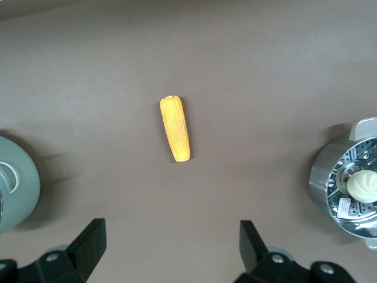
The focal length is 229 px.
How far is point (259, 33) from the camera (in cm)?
52.2
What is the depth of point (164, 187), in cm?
58.7
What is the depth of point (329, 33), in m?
0.52
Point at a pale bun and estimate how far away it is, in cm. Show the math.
Position in the image: (361, 186)
Endpoints: (361, 170), (361, 202)
Size in the image = 202 - 170 = 32 px
Actual size ≈ 7.9 cm
Depth = focal length · actual size / size in the image = 229 · 7.9 / 32 = 56.5 cm
